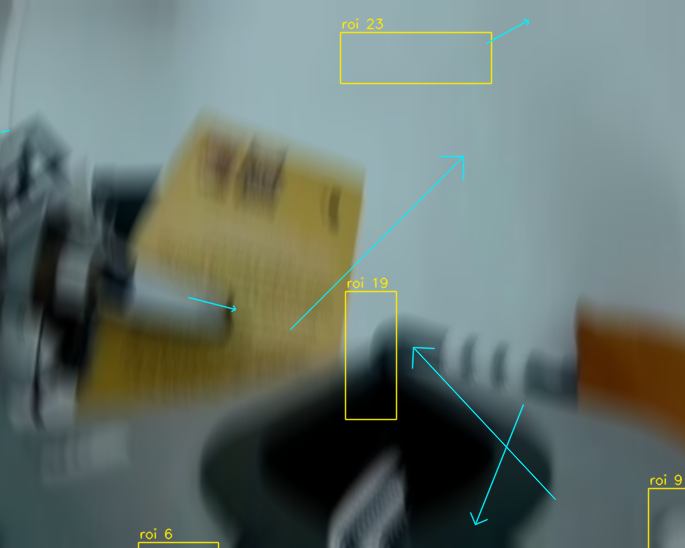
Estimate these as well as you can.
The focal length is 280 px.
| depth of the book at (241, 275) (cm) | 20.5 |
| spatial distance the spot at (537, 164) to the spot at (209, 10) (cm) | 158.1 |
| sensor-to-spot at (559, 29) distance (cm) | 28.8 |
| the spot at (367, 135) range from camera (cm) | 62.1 |
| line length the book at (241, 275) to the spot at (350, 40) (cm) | 69.6 |
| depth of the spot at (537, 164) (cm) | 40.6 |
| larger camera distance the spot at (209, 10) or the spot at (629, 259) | spot at (209, 10) |
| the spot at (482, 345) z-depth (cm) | 58.1 |
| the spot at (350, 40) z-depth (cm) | 57.3 |
